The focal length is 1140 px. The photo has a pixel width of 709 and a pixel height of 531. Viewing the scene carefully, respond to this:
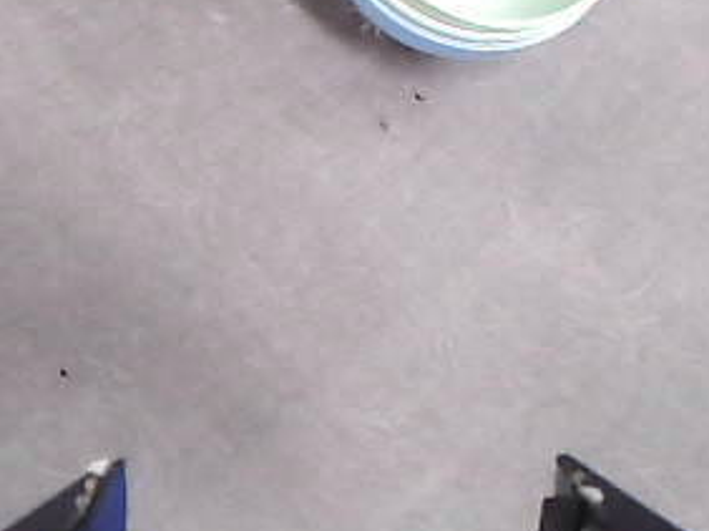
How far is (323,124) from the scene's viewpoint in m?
0.556

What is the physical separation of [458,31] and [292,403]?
0.580 ft

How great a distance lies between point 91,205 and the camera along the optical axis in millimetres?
525

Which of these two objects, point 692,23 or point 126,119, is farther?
point 692,23

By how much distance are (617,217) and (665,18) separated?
0.410 feet

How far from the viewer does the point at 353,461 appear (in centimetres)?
48.9

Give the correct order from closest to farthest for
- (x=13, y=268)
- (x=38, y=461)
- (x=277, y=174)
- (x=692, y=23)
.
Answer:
(x=38, y=461) → (x=13, y=268) → (x=277, y=174) → (x=692, y=23)

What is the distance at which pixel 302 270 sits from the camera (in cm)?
52.3

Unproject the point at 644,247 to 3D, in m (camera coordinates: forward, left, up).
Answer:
(0.547, -0.138, 0.008)

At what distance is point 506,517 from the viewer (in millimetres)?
486

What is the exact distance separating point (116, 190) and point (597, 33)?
0.260 meters

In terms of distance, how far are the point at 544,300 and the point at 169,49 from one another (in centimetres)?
22.1

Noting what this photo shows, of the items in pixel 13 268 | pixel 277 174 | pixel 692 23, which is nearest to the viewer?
pixel 13 268

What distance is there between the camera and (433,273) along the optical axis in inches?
20.84

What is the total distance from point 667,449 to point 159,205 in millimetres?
254

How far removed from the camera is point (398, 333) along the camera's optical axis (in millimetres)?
515

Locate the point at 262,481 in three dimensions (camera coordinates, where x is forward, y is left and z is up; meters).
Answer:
(0.482, 0.039, -0.092)

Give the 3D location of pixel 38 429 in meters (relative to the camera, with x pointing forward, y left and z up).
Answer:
(0.481, 0.133, -0.069)

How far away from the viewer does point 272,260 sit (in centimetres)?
52.3

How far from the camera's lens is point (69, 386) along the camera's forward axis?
1.606 feet

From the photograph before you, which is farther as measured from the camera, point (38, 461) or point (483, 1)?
point (483, 1)

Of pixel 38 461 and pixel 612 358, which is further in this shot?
pixel 612 358

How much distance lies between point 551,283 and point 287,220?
0.416 feet
